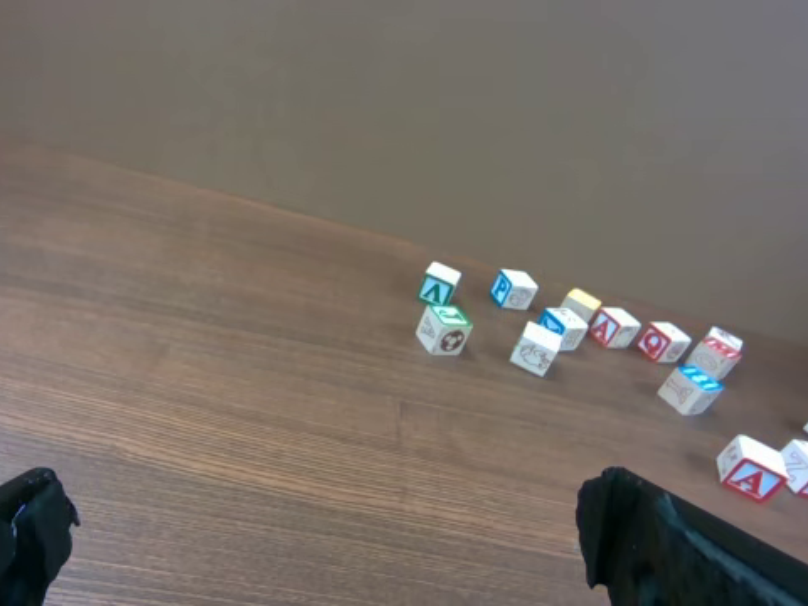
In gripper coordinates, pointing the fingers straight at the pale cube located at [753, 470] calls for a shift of 30 cm to the right and 20 cm down.
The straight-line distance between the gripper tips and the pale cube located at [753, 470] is 43 cm.
